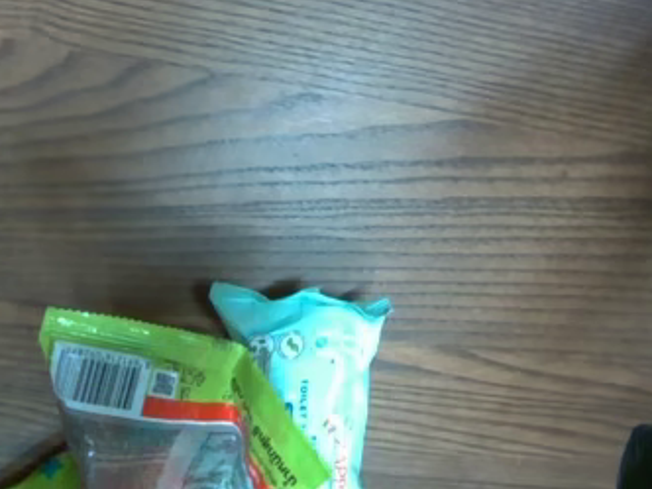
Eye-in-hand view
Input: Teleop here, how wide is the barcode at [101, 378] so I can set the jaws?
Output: about 2.4cm
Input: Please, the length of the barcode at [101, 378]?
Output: about 3.4cm
